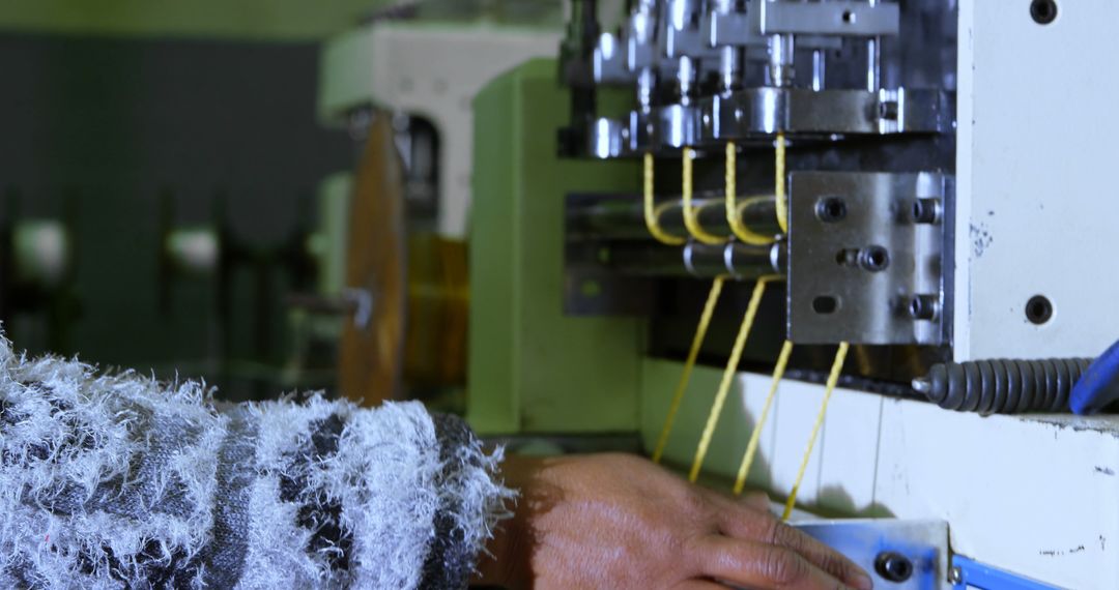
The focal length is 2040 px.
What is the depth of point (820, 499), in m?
0.94
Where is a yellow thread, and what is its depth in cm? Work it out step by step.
Location: (728, 376)
Edges: (690, 480), (765, 277)
Size in pixels = sqrt((765 - 690)^2 + (480 - 277)^2) = 216 px
Physical size ≈ 10.2 cm
Depth = focal length * physical size / size in pixels = 2040 * 10.2 / 216 = 96.3 cm
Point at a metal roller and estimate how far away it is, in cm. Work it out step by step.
Location: (698, 261)
Edges: (604, 256), (783, 261)
Size in pixels = sqrt((783 - 604)^2 + (261 - 256)^2) = 179 px
Physical size ≈ 8.6 cm
Depth = focal length * physical size / size in pixels = 2040 * 8.6 / 179 = 98.0 cm
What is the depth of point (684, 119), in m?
0.94
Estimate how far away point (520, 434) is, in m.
1.16
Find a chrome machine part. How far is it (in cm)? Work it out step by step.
Location: (866, 259)
Edges: (855, 172), (878, 342)
Size in pixels = sqrt((878 - 855)^2 + (342 - 172)^2) = 172 px
Physical size ≈ 7.3 cm
Depth = focal length * physical size / size in pixels = 2040 * 7.3 / 172 = 86.6 cm
